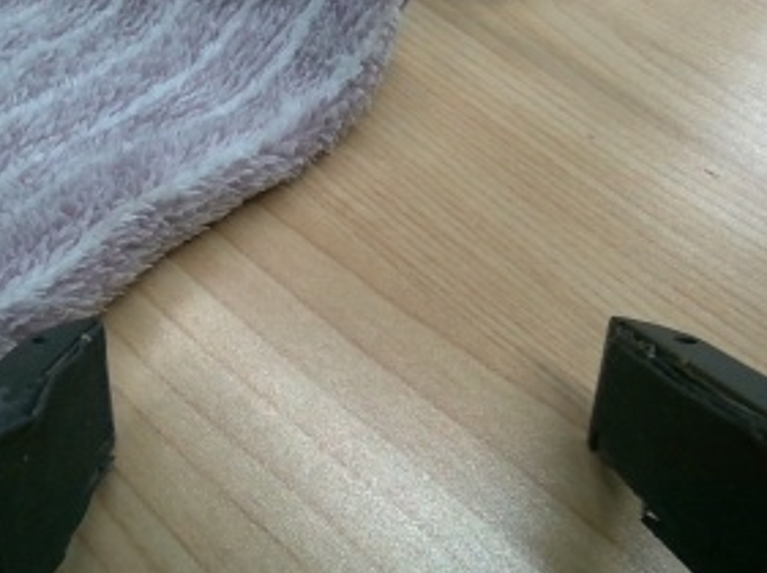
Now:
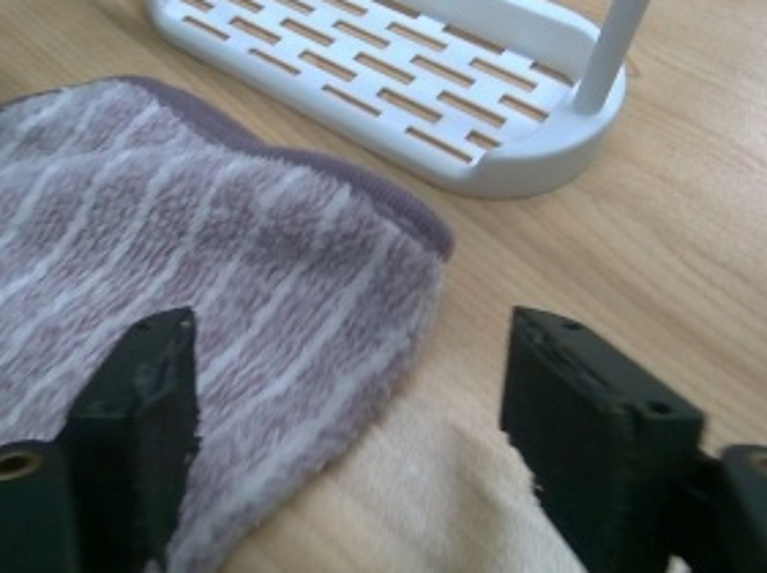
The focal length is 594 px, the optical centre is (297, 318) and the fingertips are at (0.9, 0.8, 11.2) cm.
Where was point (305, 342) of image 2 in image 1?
[254, 75]
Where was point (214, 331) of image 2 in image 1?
[156, 62]
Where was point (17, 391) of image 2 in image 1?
out of view
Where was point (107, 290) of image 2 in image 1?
[43, 20]
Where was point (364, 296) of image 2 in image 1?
[318, 18]
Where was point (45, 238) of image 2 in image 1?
out of view
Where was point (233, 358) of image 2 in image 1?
[175, 87]
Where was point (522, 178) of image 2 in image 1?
out of view
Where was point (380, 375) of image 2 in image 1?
[330, 102]
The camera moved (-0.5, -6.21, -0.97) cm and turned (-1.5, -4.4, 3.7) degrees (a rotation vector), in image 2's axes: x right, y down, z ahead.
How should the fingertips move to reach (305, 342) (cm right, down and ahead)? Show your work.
Match in image 1: (254, 75)
Lens distortion: small
Corrected for the turn = (254, 75) rotated by (1.5, 4.4, -3.7) degrees = (283, 59)
Parallax in y = 59 - 342 = -283 px
Pixels from centre = 59 - 318 = -259 px
Depth = (focal length * move down - pixels from centre * move ahead) / parallax = (594 * (-6.21) - (-259) * (-0.97)) / (-283) = (-3688.74 - 251.23) / (-283) = -3939.97 / (-283) = 13.9 cm
Right of the camera = (x - centre x) * depth / focal length = (305 - 297) * 13.9 / 594 = 0.2 cm
Down from the camera = (y - centre y) * depth / focal length = (342 - 318) * 13.9 / 594 = 0.6 cm
Offset = (right, down, depth) - fingertips = (0.2, 0.6, 13.9) - (0.9, 0.8, 11.2) = (-0.7, -0.2, 2.7) cm
Between the fingers? no
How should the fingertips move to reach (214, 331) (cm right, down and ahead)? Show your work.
Match in image 1: (156, 62)
Lens distortion: small
Corrected for the turn = (156, 62) rotated by (1.5, 4.4, -3.7) degrees = (186, 56)
Parallax in y = 56 - 331 = -275 px
Pixels from centre = 56 - 318 = -262 px
Depth = (focal length * move down - pixels from centre * move ahead) / parallax = (594 * (-6.21) - (-262) * (-0.97)) / (-275) = (-3688.74 - 254.14) / (-275) = -3942.88 / (-275) = 14.3 cm
Right of the camera = (x - centre x) * depth / focal length = (214 - 297) * 14.3 / 594 = -2.0 cm
Down from the camera = (y - centre y) * depth / focal length = (331 - 318) * 14.3 / 594 = 0.3 cm
Offset = (right, down, depth) - fingertips = (-2.0, 0.3, 14.3) - (0.9, 0.8, 11.2) = (-2.9, -0.5, 3.1) cm
Between the fingers? no
